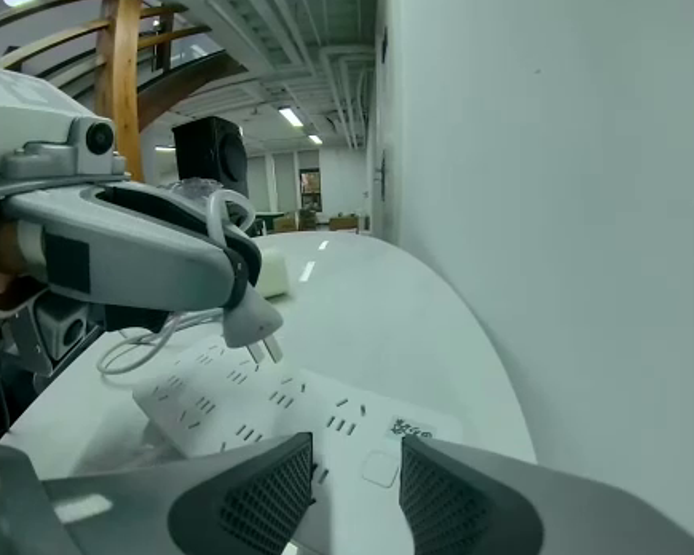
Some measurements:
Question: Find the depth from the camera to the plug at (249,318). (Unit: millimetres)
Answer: 99 mm

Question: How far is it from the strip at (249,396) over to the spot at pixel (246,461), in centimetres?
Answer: 7.1 cm

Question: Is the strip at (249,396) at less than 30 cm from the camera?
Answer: yes

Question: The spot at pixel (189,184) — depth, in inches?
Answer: 54.8 in

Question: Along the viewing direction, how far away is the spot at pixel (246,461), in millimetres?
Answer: 71 mm

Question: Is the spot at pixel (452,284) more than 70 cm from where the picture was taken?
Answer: no

